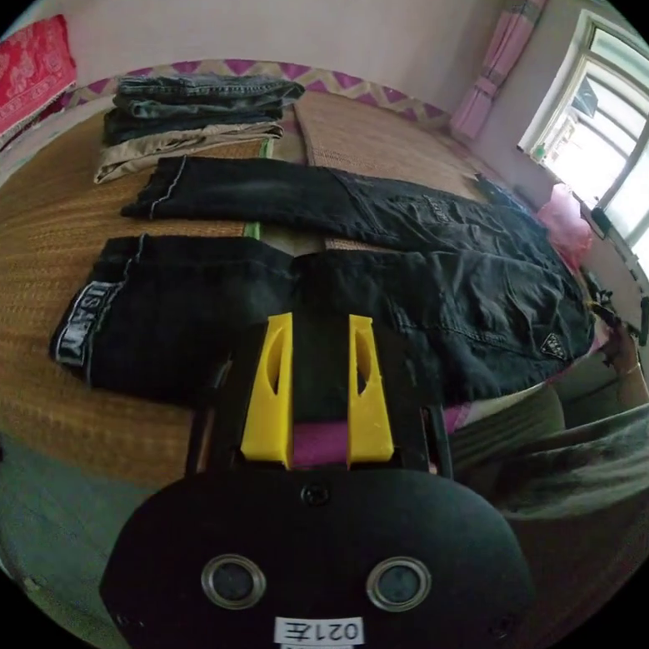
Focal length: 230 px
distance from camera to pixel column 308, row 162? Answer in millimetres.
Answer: 441 mm.
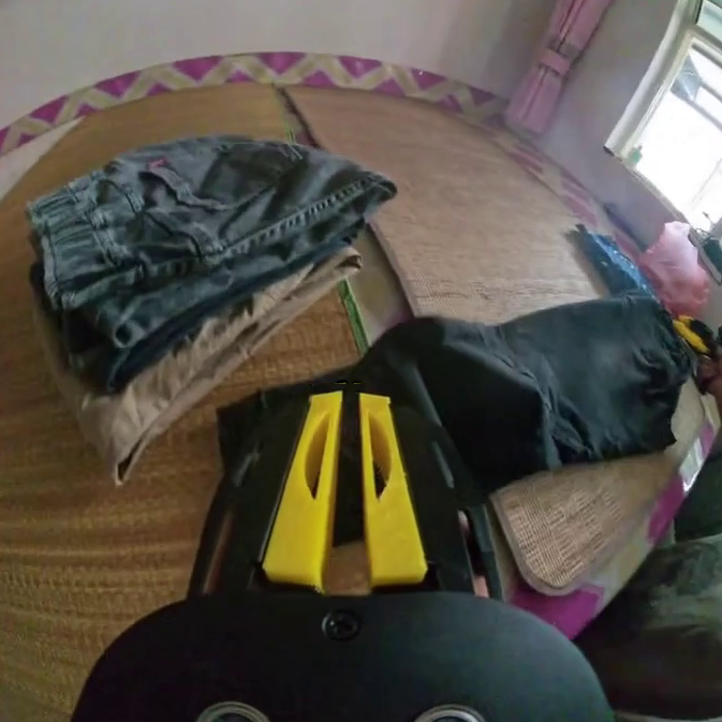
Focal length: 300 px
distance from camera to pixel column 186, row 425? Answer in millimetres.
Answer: 287 mm.
